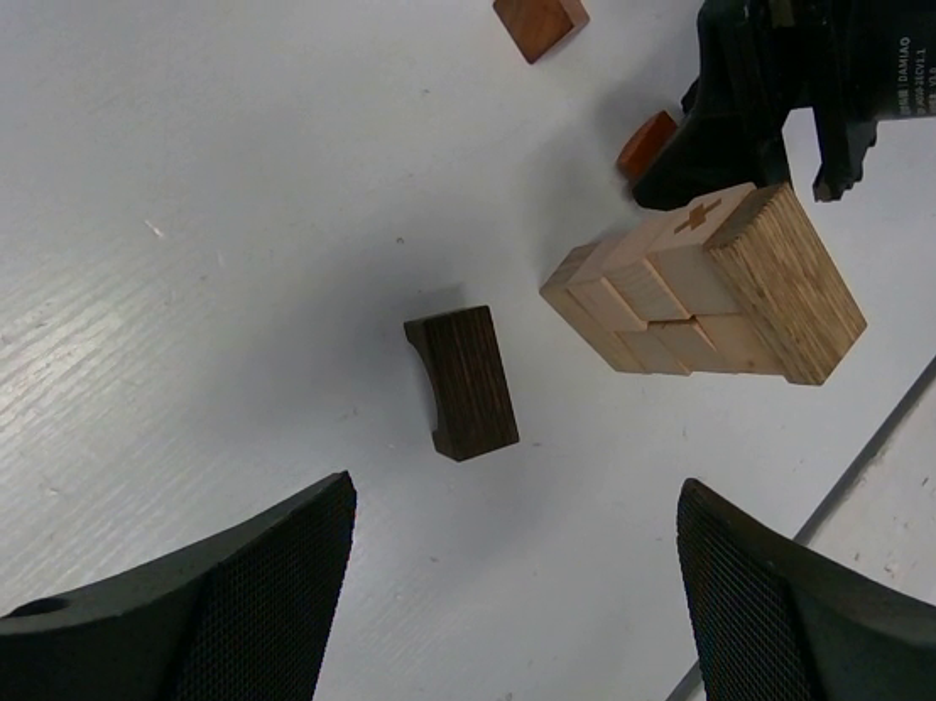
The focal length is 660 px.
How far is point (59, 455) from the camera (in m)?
0.236
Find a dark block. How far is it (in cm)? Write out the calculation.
Pixel: (457, 345)
Edge pixels: (446, 314), (481, 455)
Size in pixels = √((481 - 446)² + (455 - 314)²) = 145 px
Real size ≈ 6.0 cm
Depth = focal length × real size / size in pixels = 660 × 6.0 / 145 = 27.3 cm
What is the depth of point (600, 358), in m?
0.332
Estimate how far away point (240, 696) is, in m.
0.095
